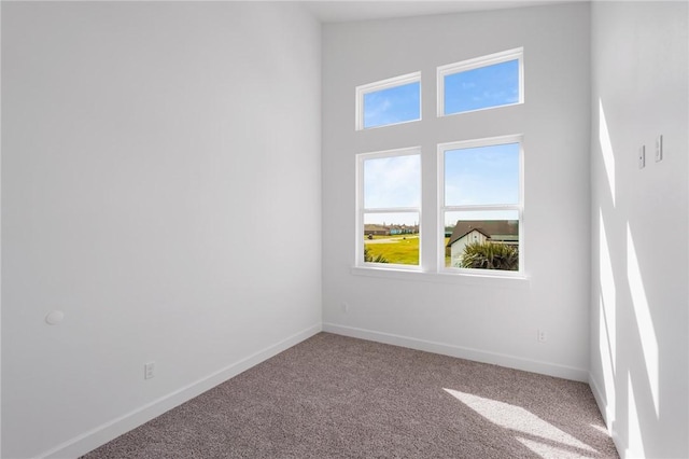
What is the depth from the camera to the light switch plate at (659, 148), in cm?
136.3
